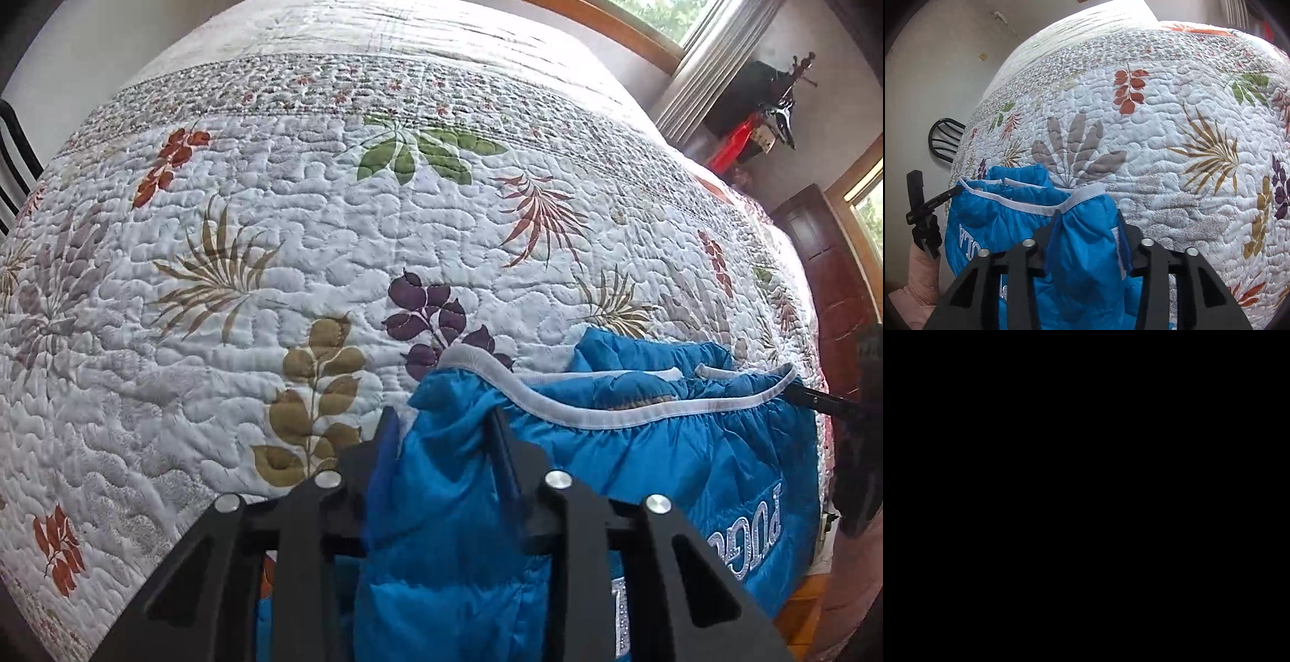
Query: Compare the surface at x=1146, y=179 with the jacket at pixel x=1006, y=216: which one is closer to the camera?
Result: The surface at x=1146, y=179 is closest.
Query: What's the depth of the surface at x=1190, y=90 in this frame (cm)?
Result: It's roughly 14cm from the lens.
Query: Work out how far the surface at x=1155, y=128 is from the camera's viewpoint. Measure in cm.
Result: 15cm.
Query: how far is the surface at x=1155, y=128 from the jacket at pixel x=1006, y=216 in real life
Measure in cm.
Result: About 19cm.
Query: Please tell me whether the surface at x=971, y=91 or the surface at x=1142, y=194 is farther from the camera.
Result: That would be the surface at x=971, y=91.
